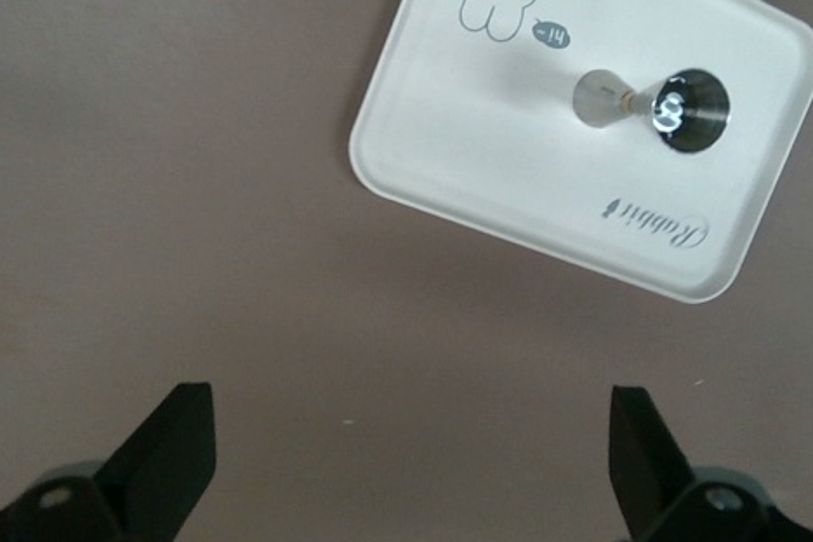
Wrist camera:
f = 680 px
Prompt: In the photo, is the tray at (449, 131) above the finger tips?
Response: yes

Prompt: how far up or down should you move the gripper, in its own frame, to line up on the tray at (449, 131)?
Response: 6.4 centimeters up

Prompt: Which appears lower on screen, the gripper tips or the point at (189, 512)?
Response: the point at (189, 512)

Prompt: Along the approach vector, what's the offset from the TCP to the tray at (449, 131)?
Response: 29.4 centimeters

